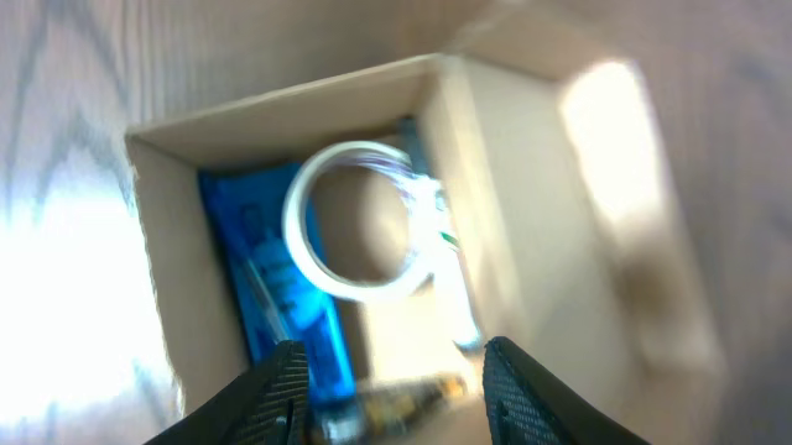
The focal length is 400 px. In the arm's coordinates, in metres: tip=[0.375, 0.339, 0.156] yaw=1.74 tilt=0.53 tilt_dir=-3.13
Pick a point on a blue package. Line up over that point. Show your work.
Blue package: pixel (243, 198)
Going straight down, the gripper lands at: (372, 305)
Offset right in the image ≈ -0.079 m
Offset up in the image ≈ 0.061 m
Image right, in the arm's axes = (cos(yaw), sin(yaw)) = (cos(1.74), sin(1.74)) = (-0.168, 0.986)
Image up, in the arm's axes = (-sin(yaw), cos(yaw)) = (-0.986, -0.168)
Move = offset right × image right + offset up × image up = -0.079 × (-0.168, 0.986) + 0.061 × (-0.986, -0.168) = (-0.047, -0.088) m
Target = tip + move = (0.375, 0.339) + (-0.047, -0.088) = (0.328, 0.251) m
Length of the move = √((-0.047)² + (-0.088)²) = 0.100 m
Lined up already (within 0.02 m)? 0.100 ≥ 0.02, so no
